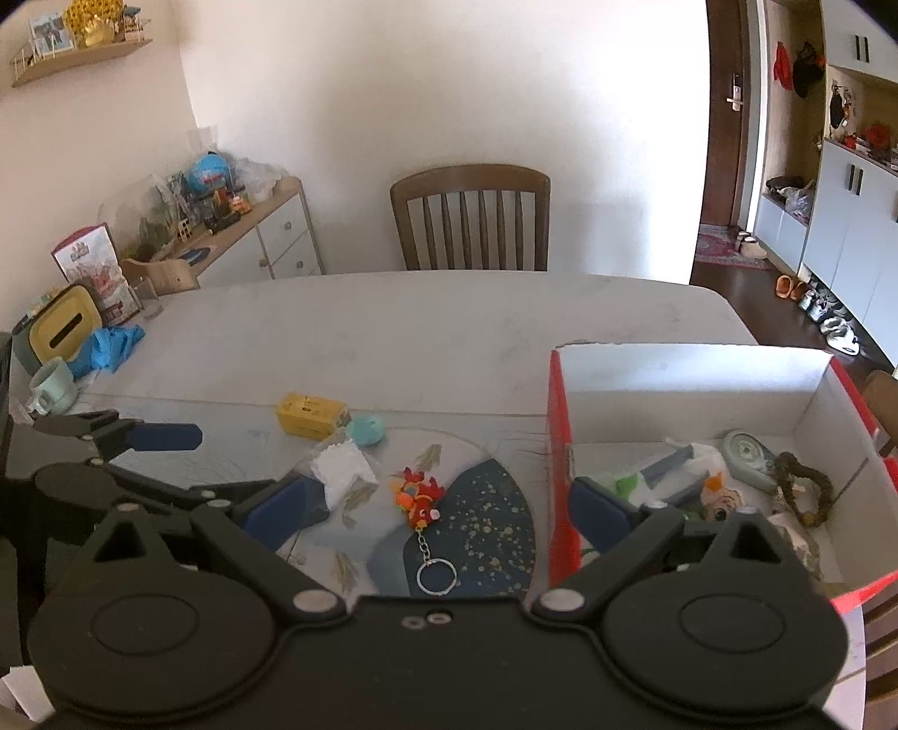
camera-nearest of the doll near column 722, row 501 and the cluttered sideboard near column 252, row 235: doll
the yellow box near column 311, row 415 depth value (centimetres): 39
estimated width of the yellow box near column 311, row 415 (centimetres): 4
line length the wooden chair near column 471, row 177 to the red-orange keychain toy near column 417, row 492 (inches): 39
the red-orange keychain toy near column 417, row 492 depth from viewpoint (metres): 0.34
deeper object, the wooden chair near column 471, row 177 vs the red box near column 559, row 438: wooden chair
